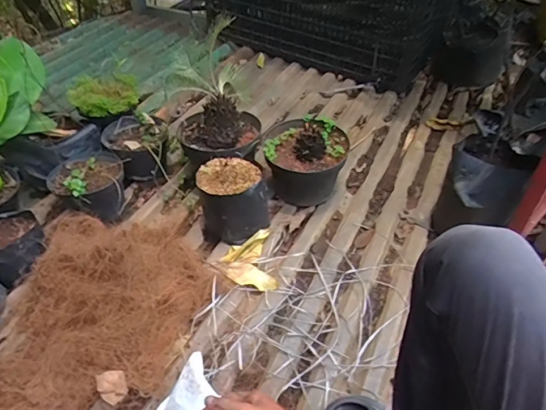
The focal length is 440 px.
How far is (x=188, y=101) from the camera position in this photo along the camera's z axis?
148.2 cm

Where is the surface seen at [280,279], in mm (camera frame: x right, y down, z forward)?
(15, 162, 957)

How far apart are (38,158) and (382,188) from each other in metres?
0.88

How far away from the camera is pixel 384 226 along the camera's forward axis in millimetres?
1094

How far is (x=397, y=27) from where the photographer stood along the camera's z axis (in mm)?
2234

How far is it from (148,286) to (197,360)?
0.577ft

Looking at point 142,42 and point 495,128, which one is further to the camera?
point 142,42

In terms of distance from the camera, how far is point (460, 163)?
0.94 meters

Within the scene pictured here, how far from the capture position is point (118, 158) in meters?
1.08

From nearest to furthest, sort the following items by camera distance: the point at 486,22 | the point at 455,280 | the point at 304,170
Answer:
the point at 455,280 → the point at 304,170 → the point at 486,22

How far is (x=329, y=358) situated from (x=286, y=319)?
0.384 ft

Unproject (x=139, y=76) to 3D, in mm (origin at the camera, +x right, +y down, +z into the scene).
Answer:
(-496, -477, 1639)

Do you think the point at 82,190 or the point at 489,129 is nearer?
the point at 82,190

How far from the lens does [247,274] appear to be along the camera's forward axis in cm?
95.6

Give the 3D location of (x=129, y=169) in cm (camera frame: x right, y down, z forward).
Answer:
(-37.8, -9.4, 116.5)

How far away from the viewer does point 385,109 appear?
1.52 metres

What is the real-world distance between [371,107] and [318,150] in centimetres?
55.3

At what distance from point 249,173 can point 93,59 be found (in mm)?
1129

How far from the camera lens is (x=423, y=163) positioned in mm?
1278

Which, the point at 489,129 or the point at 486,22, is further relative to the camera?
the point at 486,22

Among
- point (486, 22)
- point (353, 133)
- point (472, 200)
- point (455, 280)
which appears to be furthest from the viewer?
point (486, 22)

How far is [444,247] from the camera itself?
0.45m

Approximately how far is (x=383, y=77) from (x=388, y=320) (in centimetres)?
101.6
